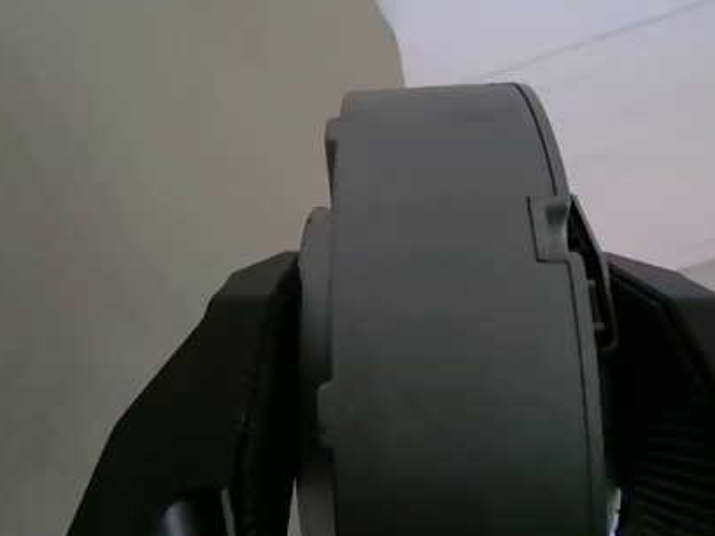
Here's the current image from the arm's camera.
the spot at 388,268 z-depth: 77 millimeters
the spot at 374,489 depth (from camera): 69 millimeters
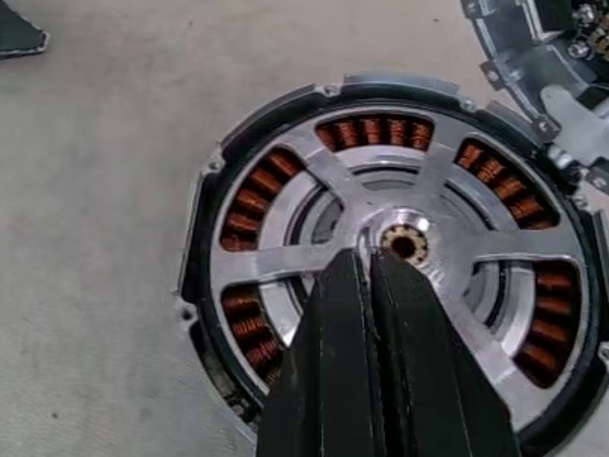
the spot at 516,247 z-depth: 110 millimeters
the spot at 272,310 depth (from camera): 103 millimeters
